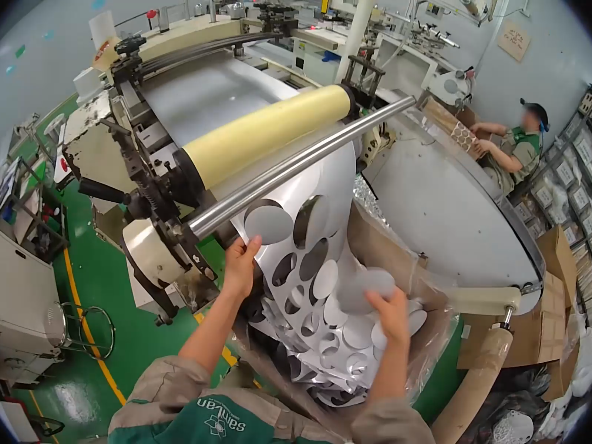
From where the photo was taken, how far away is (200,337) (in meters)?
0.317

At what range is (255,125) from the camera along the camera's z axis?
0.350 meters

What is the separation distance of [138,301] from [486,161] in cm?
251.1

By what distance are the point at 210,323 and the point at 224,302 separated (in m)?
0.046

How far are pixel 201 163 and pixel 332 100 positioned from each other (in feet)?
0.968

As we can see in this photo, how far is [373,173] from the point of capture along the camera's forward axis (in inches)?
30.42

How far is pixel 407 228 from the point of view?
2.553ft

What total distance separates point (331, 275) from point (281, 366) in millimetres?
397

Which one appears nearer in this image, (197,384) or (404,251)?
(197,384)

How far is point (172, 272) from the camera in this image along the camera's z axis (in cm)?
37.8

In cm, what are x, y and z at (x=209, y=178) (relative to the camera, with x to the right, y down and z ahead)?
(-13.3, -6.7, 32.9)

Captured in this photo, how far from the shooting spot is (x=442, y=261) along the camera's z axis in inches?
27.75

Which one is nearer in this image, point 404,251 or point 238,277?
point 238,277

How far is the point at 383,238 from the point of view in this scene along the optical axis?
72.5 cm

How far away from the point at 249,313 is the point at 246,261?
2.188ft

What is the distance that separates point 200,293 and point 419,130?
2.477ft

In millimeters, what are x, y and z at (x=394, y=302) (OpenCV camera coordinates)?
(171, 139, 352)

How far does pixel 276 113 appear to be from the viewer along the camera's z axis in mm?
366

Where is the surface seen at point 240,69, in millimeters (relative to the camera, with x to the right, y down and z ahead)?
(-180, -503, 615)

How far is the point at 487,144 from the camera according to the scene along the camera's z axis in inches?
44.84
